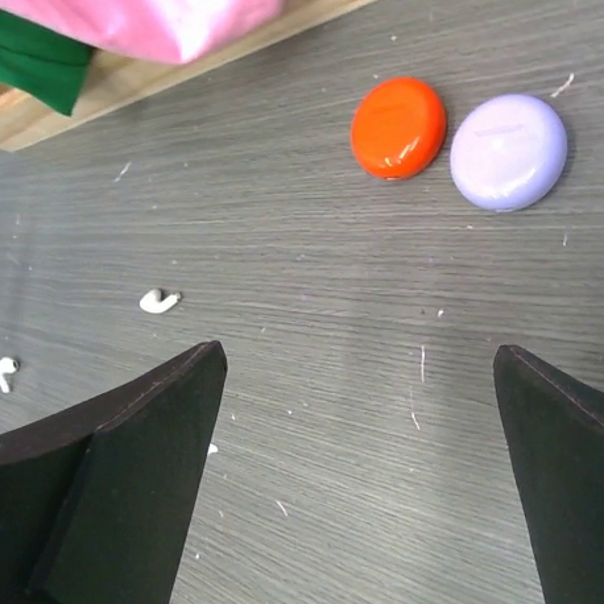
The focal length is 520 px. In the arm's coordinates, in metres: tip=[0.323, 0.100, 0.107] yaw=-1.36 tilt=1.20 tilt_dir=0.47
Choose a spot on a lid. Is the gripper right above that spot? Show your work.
Lid: pixel (511, 143)
Going straight down, the gripper lands at: (478, 377)
Gap right in the picture ≈ 0.030 m
Gap up in the picture ≈ 0.091 m
Picture right, in the arm's axes = (cos(yaw), sin(yaw)) = (cos(-1.36), sin(-1.36)) = (0.209, -0.978)
Picture up, in the arm's axes = (-sin(yaw), cos(yaw)) = (0.978, 0.209)
Move = gap right * picture right + gap up * picture up = 0.030 * (0.209, -0.978) + 0.091 * (0.978, 0.209) = (0.095, -0.010) m
New position = tip + move = (0.323, 0.100) + (0.095, -0.010) = (0.418, 0.090) m
Length of the move = sqrt(0.095^2 + (-0.010)^2) = 0.096 m
Lined up (within 0.02 m)? 0.096 >= 0.02, so no
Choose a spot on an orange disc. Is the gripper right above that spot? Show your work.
Orange disc: pixel (400, 119)
Going straight down, the gripper lands at: (478, 377)
Gap right in the picture ≈ -0.021 m
Gap up in the picture ≈ 0.119 m
Picture right, in the arm's axes = (cos(yaw), sin(yaw)) = (cos(-1.36), sin(-1.36)) = (0.209, -0.978)
Picture up, in the arm's axes = (-sin(yaw), cos(yaw)) = (0.978, 0.209)
Move = gap right * picture right + gap up * picture up = -0.021 * (0.209, -0.978) + 0.119 * (0.978, 0.209) = (0.112, 0.045) m
New position = tip + move = (0.323, 0.100) + (0.112, 0.045) = (0.435, 0.145) m
Length of the move = sqrt(0.112^2 + 0.045^2) = 0.121 m
Lined up (within 0.02 m)? 0.121 >= 0.02, so no
